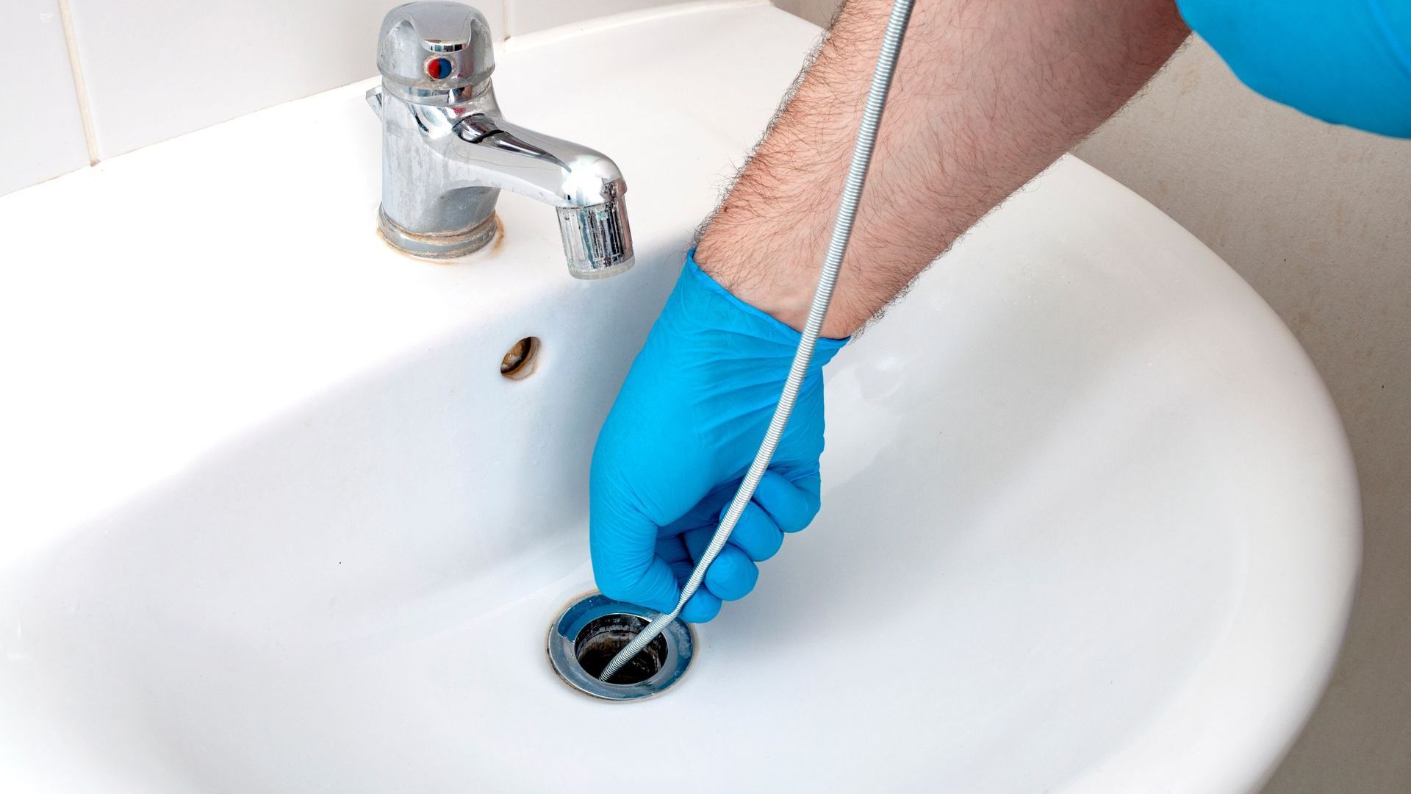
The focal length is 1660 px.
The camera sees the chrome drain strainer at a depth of 808 millimeters.
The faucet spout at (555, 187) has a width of 27 millimeters.
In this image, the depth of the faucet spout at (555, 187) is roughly 650 millimeters.
